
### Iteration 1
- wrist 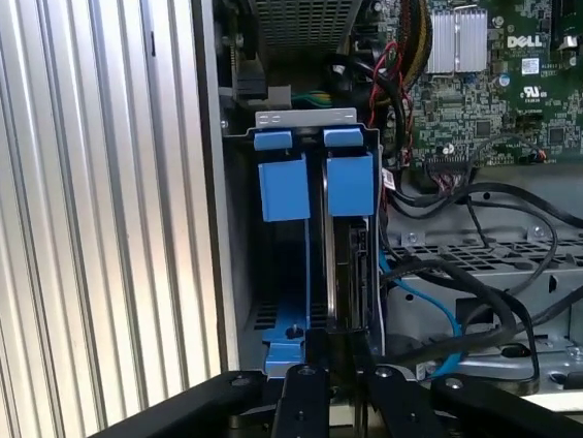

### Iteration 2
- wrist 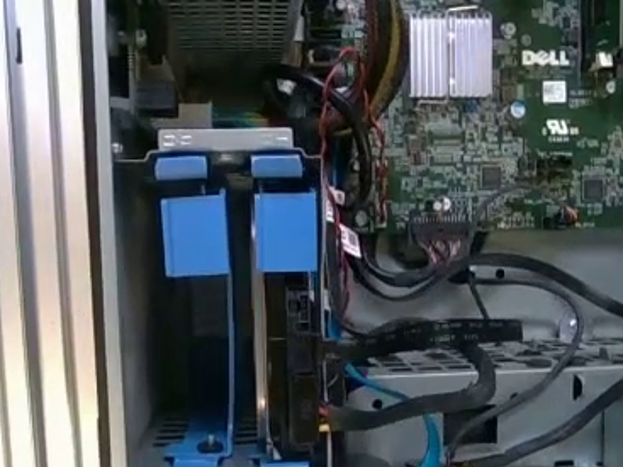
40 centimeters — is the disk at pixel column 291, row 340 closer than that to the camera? yes
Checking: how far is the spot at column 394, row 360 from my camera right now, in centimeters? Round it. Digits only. 31
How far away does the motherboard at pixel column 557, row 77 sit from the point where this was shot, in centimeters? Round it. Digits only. 38
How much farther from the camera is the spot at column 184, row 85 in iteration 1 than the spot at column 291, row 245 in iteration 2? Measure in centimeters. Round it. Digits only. 11
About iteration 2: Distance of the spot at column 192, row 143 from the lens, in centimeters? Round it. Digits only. 22
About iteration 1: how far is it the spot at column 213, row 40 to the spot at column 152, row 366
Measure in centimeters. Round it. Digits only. 29
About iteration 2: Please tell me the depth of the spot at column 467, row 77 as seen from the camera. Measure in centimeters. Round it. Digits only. 37
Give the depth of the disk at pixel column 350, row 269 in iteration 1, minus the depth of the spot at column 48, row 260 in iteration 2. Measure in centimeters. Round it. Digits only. -18
